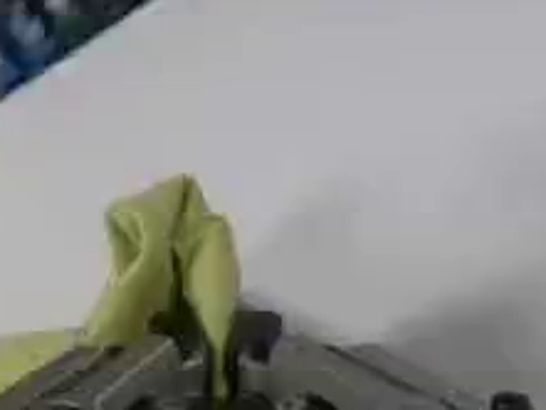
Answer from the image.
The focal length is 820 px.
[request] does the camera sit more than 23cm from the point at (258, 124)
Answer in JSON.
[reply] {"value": true}
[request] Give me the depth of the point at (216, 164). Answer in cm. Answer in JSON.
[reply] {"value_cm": 41.7}
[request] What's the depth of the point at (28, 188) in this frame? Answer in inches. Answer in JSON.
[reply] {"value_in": 18.9}
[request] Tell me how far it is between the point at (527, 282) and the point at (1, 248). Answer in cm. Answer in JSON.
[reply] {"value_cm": 28.2}
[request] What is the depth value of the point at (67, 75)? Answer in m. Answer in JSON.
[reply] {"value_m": 0.559}
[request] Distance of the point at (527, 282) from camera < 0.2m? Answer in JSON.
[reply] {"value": false}
